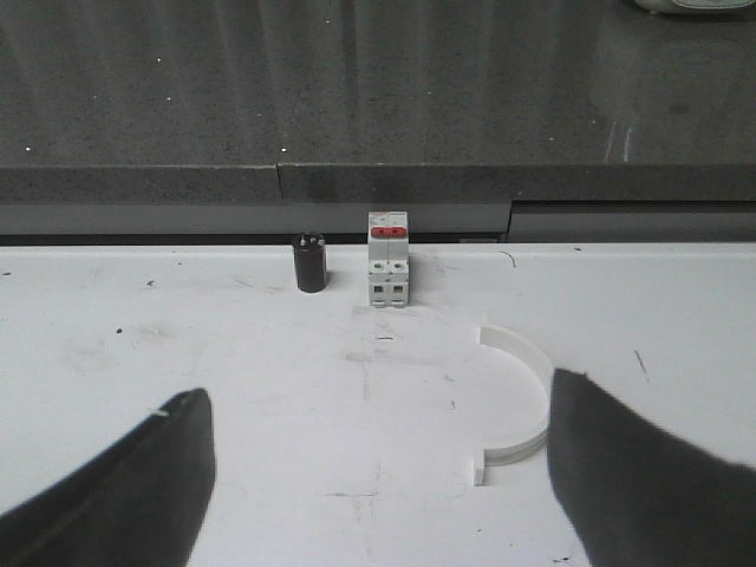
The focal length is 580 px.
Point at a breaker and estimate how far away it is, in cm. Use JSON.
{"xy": [386, 227], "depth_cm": 50.5}
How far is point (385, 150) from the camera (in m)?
0.560
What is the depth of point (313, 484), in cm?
39.8
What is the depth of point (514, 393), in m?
0.456
